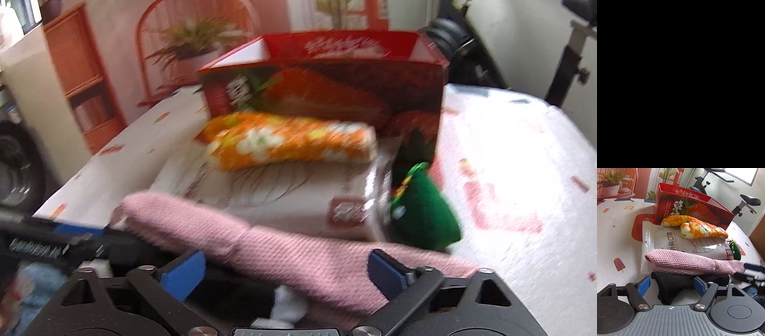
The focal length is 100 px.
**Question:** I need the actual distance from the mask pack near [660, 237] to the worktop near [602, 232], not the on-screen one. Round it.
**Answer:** roughly 0.20 m

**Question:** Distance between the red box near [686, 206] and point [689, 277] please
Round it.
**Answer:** roughly 0.22 m

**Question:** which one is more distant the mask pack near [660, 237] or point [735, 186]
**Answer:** point [735, 186]

